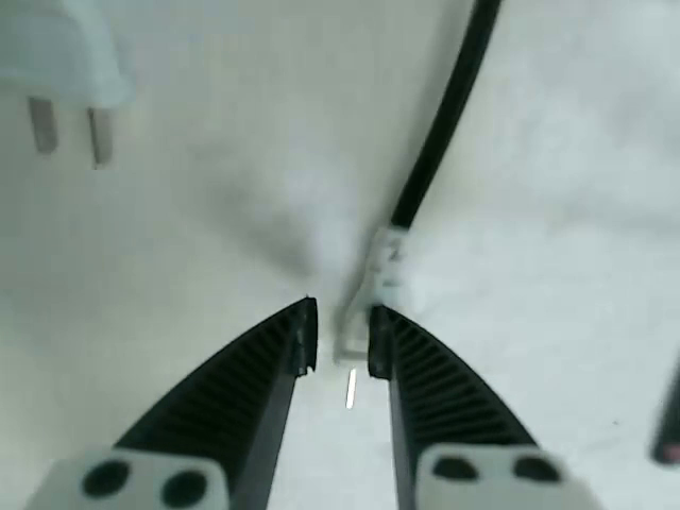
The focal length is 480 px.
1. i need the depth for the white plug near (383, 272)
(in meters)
approximately 0.127 meters
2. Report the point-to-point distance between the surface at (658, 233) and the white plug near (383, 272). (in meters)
approximately 0.067 meters
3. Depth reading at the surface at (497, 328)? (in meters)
approximately 0.135 meters
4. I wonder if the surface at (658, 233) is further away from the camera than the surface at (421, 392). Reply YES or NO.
YES
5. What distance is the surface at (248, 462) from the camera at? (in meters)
approximately 0.079 meters
